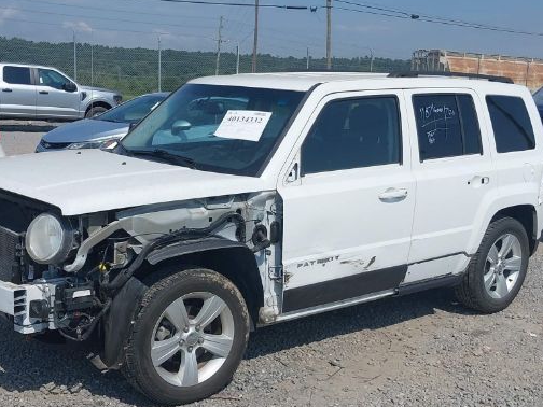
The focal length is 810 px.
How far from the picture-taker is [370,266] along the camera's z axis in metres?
5.52

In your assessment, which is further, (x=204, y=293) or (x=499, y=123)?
(x=499, y=123)

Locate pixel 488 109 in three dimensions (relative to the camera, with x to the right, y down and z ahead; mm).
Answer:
(1713, -741, 6532)

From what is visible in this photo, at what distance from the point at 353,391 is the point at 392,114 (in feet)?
6.35

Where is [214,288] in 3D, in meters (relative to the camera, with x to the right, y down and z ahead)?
(-0.33, 0.49, 4.64)

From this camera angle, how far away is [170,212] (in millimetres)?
4571

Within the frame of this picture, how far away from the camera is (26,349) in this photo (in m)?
5.42

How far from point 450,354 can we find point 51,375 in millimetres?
2806

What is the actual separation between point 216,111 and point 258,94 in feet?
1.06

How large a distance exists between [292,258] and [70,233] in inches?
56.4

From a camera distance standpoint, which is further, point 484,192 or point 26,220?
point 484,192

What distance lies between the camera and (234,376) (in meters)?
5.16

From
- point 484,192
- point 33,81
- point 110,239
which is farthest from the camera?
point 33,81

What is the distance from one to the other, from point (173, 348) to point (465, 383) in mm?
2014

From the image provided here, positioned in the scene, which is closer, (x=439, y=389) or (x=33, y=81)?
(x=439, y=389)

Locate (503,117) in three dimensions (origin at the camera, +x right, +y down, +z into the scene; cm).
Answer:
(188, -69, 671)

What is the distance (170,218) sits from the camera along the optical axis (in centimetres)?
458

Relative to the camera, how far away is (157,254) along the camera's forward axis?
4.39m

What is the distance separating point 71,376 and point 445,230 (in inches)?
113

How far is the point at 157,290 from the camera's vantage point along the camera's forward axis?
4411 mm

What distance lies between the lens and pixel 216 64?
31.9 m

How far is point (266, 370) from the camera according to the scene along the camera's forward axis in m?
5.33

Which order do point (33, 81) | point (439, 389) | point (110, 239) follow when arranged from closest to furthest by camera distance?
point (110, 239), point (439, 389), point (33, 81)
